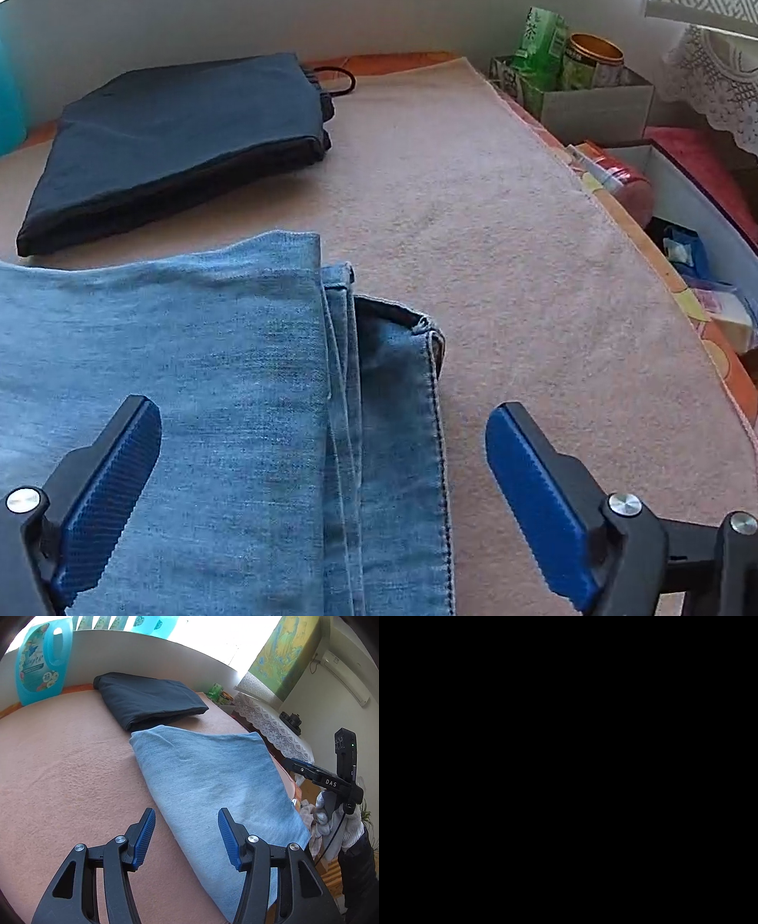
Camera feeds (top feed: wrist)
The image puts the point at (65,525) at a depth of 0.060 metres.
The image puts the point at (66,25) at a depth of 0.377 metres.
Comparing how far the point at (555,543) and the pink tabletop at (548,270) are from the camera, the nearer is the point at (555,543).
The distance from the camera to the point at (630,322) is 0.246 metres.
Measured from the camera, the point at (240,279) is 0.172 metres away.
